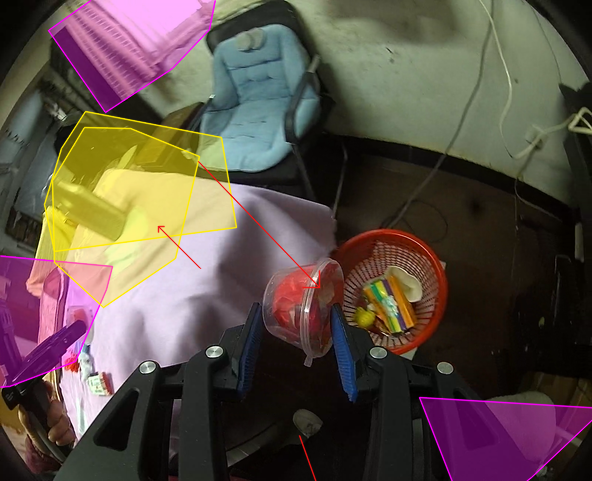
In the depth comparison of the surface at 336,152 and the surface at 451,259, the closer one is the surface at 451,259.
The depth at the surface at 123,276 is 296 mm.
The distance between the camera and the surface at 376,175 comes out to 1037 mm.
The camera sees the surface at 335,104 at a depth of 790 mm.
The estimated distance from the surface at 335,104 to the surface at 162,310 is 943 mm.
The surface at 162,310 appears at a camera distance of 219 mm.
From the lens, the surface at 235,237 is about 221 mm away.
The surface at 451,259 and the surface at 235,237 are 898 mm apart.
